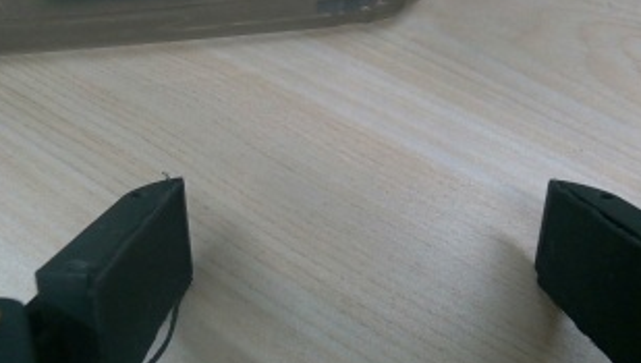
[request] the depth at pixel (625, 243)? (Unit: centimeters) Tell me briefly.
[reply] The estimated depth of pixel (625, 243) from the camera is 6.8 cm.
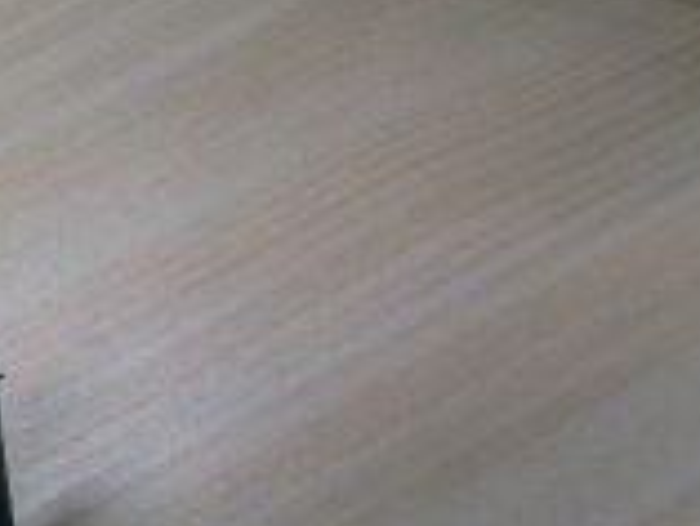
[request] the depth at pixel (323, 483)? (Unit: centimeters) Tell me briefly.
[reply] The estimated depth of pixel (323, 483) from the camera is 10.5 cm.
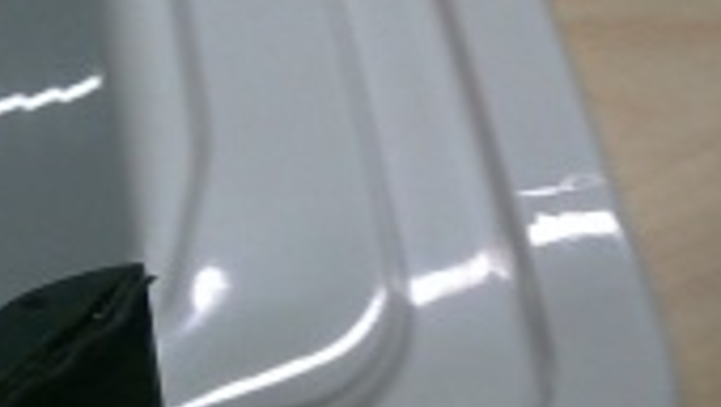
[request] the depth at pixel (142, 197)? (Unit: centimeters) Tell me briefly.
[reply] The estimated depth of pixel (142, 197) from the camera is 15.3 cm.
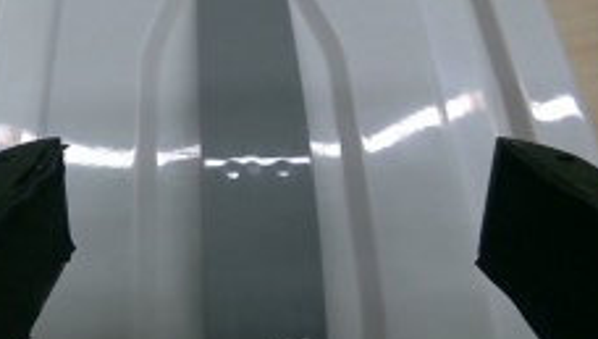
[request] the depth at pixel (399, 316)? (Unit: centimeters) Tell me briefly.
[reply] The estimated depth of pixel (399, 316) from the camera is 14.0 cm.
